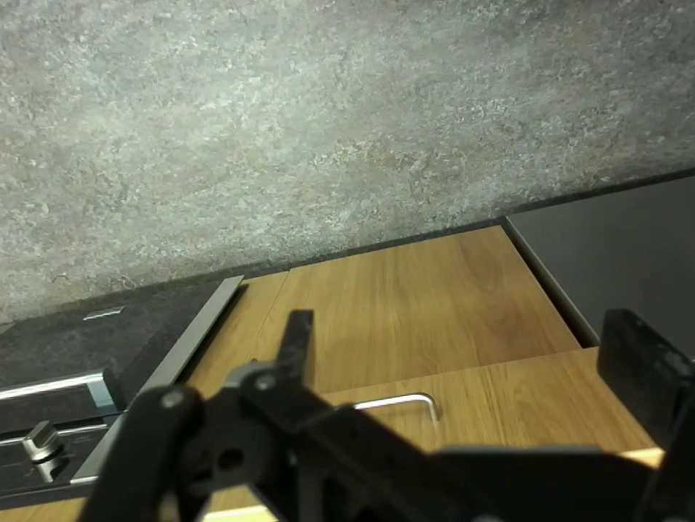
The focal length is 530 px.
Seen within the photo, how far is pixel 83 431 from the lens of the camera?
0.689 meters

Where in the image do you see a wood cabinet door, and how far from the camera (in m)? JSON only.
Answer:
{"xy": [407, 305], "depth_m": 0.846}

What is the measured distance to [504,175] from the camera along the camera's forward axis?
3.842 ft

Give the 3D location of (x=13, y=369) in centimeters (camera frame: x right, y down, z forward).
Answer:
(-58.3, 18.9, 93.1)

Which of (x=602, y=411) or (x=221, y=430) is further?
(x=602, y=411)

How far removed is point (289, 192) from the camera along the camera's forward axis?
1.220 metres

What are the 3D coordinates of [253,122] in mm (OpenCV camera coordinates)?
(-208, -304, 1170)

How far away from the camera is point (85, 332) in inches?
40.92

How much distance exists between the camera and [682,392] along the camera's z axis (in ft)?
0.397

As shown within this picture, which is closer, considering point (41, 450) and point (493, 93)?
point (41, 450)

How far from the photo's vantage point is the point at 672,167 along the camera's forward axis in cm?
113.0

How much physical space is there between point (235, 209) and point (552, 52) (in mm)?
764

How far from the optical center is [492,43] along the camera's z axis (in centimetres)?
108.1

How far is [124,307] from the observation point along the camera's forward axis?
113.7cm

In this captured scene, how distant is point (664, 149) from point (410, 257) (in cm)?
59.3

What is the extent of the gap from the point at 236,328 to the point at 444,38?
71.2 cm

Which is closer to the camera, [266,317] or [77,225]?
[266,317]

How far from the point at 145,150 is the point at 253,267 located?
1.193ft
